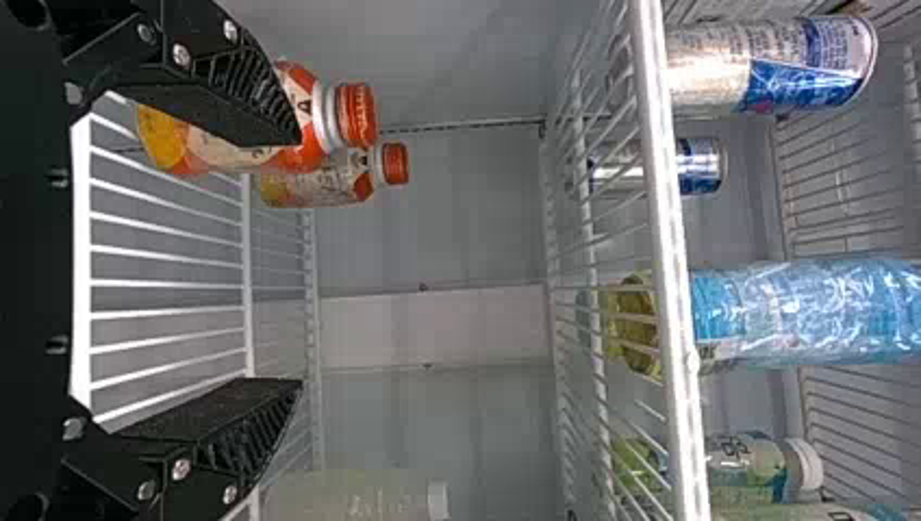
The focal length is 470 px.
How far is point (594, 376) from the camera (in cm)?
37.2
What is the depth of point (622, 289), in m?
0.288
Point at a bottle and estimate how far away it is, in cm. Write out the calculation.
Pixel: (357, 168)
Edges: (261, 194), (406, 165)
Span in pixels = √((406 - 261)² + (194 - 165)²) = 148 px
Physical span ≈ 12.5 cm
Depth = focal length · physical span / span in pixels = 470 · 12.5 / 148 = 39.7 cm
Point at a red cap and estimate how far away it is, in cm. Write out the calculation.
Pixel: (357, 109)
Edges: (357, 83), (357, 146)
Span in pixels = 146 - 83 = 63 px
Physical span ≈ 3.6 cm
Depth = focal length · physical span / span in pixels = 470 · 3.6 / 63 = 26.9 cm
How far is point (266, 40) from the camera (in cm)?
35.1
